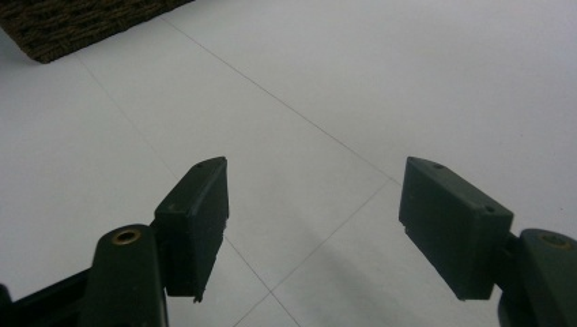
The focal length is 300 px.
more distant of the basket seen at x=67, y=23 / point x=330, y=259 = basket seen at x=67, y=23
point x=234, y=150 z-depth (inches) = 7.7
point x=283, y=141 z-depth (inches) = 7.7
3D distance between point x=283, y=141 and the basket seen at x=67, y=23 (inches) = 9.4
